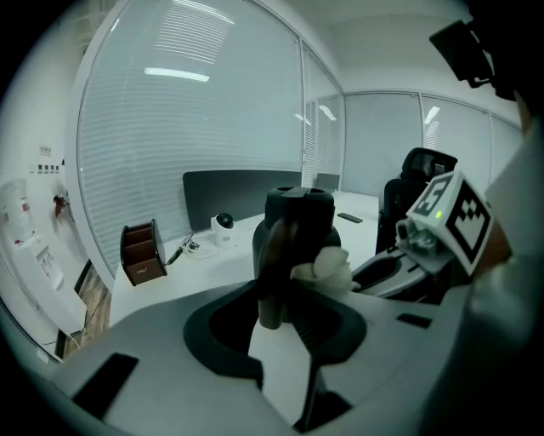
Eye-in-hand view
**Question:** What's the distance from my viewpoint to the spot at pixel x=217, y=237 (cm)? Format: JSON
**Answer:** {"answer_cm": 40.3}

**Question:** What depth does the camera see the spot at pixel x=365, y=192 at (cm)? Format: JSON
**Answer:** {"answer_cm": 166.1}

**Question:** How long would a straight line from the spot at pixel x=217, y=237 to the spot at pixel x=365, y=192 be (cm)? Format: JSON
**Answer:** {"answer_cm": 206.7}

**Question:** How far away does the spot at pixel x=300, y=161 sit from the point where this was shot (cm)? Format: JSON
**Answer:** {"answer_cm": 96.7}

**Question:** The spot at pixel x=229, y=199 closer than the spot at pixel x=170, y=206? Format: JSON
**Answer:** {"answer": false}

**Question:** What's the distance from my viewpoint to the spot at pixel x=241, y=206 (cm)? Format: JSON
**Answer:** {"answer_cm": 63.8}

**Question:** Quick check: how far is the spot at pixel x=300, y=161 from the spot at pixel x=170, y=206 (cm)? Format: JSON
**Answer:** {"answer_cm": 92.5}

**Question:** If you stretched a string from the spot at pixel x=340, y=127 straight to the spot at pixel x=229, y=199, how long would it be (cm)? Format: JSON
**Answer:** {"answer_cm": 196.3}

